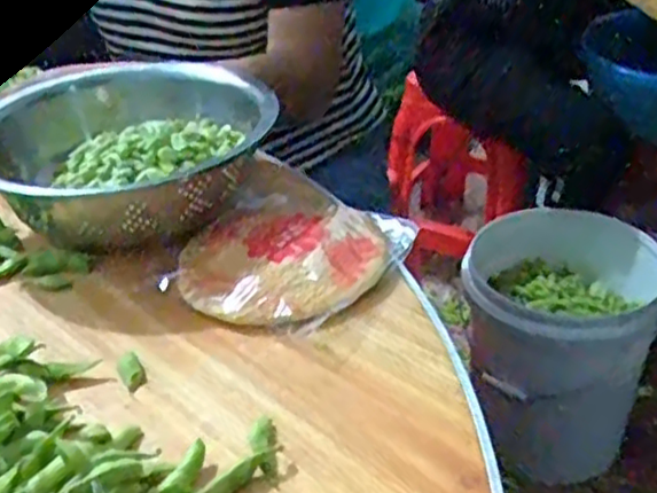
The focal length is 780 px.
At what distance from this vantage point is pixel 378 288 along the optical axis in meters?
0.538

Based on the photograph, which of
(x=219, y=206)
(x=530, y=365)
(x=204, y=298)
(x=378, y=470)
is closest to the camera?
(x=378, y=470)

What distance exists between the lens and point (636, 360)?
43.61 inches

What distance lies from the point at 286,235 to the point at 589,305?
90.8 centimetres

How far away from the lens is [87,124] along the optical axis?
65.7 cm

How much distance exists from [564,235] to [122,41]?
809 mm

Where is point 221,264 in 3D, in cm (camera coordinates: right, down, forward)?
(-7.5, 1.3, 54.5)

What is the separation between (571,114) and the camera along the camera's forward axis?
4.705 feet

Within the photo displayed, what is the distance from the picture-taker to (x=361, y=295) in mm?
527

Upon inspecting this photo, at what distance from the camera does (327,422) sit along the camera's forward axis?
43.8 centimetres

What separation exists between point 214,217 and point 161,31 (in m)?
0.436

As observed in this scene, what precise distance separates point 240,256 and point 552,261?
1021mm

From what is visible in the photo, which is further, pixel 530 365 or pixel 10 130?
pixel 530 365

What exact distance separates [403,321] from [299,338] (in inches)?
2.76

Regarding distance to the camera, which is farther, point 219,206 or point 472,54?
point 472,54

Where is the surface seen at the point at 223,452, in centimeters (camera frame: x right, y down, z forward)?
(-5.7, 11.2, 42.2)

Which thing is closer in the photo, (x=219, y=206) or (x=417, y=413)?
(x=417, y=413)

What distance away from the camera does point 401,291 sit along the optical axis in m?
0.536

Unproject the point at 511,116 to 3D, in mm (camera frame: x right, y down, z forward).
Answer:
(361, -256, 1529)

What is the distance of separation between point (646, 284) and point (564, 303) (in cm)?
14.1

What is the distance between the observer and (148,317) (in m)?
0.527

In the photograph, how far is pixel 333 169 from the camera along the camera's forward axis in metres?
1.026

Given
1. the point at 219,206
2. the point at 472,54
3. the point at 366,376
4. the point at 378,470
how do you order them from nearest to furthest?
the point at 378,470
the point at 366,376
the point at 219,206
the point at 472,54
